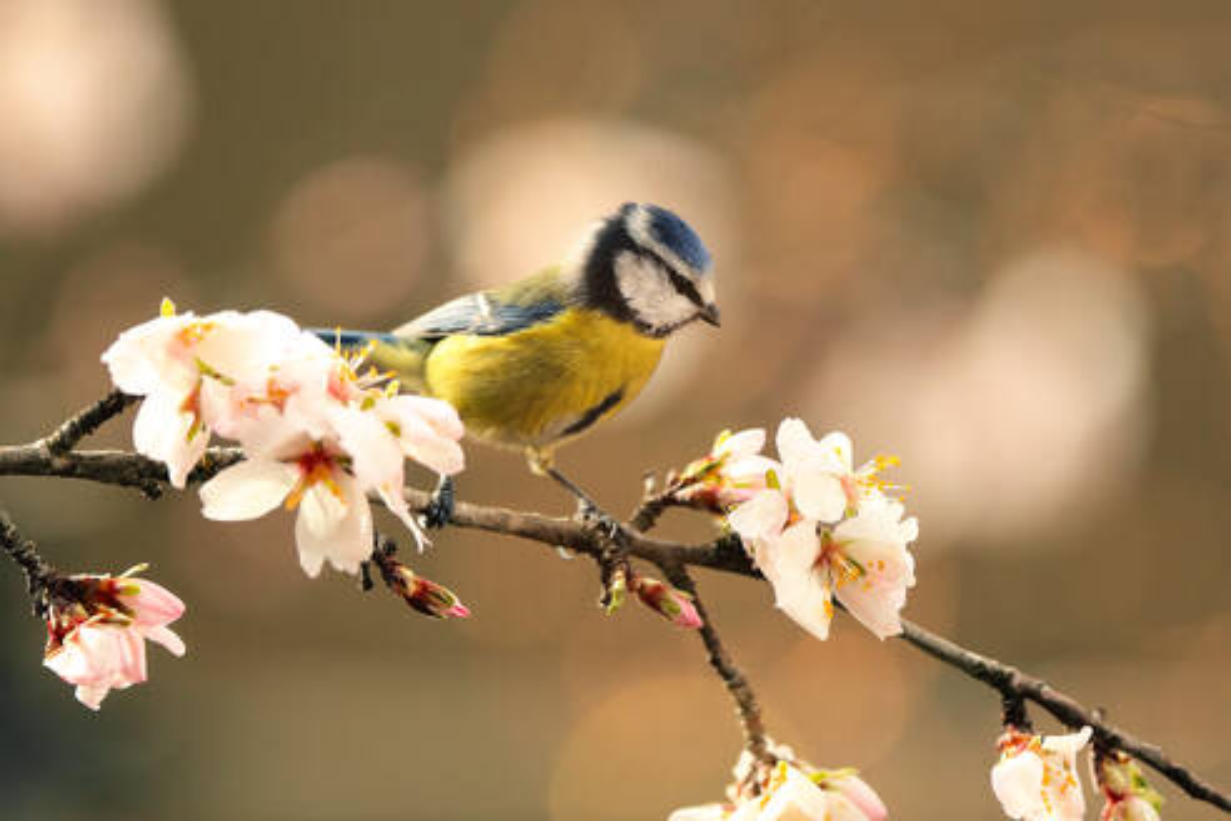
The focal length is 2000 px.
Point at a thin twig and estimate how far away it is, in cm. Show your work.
Position in the image: (726, 672)
Edges: (674, 564), (771, 764)
Span in pixels = sqrt((771 - 674)**2 + (764 - 564)**2) = 222 px
True span ~ 4.4 cm
Distance from the camera = focal length * true span / span in pixels = 2000 * 4.4 / 222 = 39.6 cm
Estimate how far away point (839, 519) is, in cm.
38.0
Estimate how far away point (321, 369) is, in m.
0.347
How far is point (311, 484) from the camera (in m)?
0.348
